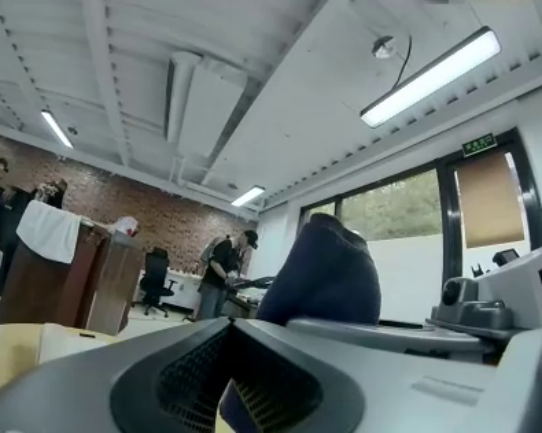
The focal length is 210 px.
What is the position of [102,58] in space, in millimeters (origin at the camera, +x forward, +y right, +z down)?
(1434, -1707, -1766)

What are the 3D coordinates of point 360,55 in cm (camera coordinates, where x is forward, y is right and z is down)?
(151.9, 82.4, -137.0)

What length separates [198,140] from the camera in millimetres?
2529

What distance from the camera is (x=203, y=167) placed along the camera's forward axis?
11.783 ft

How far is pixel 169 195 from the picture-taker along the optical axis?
13.916 ft

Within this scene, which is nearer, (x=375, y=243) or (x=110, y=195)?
(x=375, y=243)

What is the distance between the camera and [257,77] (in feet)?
6.250

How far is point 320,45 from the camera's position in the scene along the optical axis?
1.500 metres

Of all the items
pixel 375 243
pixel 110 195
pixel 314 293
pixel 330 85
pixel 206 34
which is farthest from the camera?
pixel 110 195

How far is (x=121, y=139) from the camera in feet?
9.747

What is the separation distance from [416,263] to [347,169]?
151.7 centimetres

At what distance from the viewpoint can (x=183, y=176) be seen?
409.9 cm

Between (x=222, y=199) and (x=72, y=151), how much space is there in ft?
12.141

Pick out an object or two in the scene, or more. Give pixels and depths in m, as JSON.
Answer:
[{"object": "cloth", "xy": [321, 273], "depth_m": 0.124}]

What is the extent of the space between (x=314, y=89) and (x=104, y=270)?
2403 millimetres

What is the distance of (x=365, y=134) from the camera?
2452 millimetres

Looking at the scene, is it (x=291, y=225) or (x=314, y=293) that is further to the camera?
(x=291, y=225)

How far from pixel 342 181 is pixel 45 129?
5842mm
